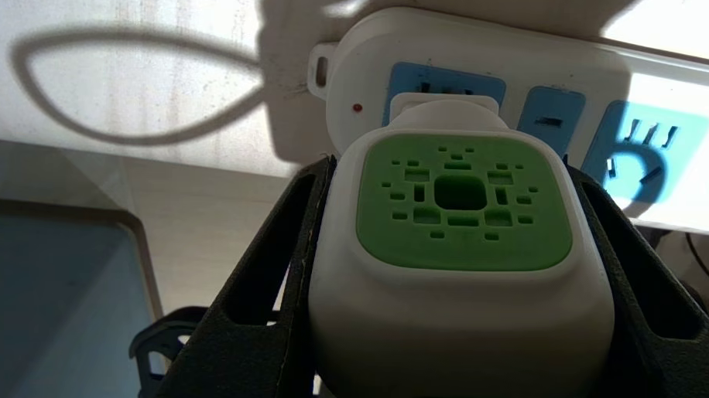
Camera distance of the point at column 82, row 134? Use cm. 20.9 centimetres.
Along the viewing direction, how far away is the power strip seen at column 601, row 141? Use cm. 15.5 centimetres.
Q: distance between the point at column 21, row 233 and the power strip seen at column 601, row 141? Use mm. 1351 millimetres.
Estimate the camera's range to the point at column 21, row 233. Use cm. 121.3 centimetres.
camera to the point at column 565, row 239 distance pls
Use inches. 3.1 inches.
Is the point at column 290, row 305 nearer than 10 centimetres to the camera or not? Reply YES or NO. YES.
